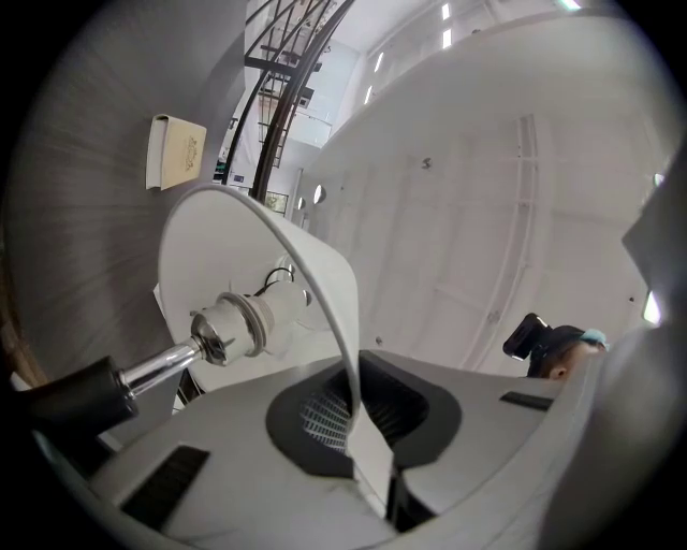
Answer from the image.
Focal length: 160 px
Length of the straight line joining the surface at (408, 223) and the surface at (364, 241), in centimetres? about 118 centimetres
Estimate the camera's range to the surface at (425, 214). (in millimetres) about 2434 millimetres
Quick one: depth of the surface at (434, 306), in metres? about 2.32 metres
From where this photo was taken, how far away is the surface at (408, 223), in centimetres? about 272 centimetres
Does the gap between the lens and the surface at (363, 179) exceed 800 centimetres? no
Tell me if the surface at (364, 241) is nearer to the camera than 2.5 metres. no
